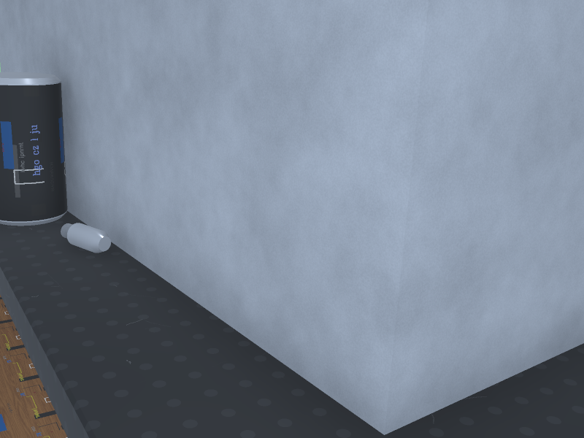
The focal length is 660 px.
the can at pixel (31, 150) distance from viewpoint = 54.2 centimetres
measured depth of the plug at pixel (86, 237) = 49.9 centimetres
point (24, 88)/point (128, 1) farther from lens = Point (24, 88)
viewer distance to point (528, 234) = 32.9 centimetres
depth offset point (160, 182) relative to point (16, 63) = -22.5 centimetres
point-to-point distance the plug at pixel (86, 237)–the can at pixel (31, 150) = 10.0 centimetres
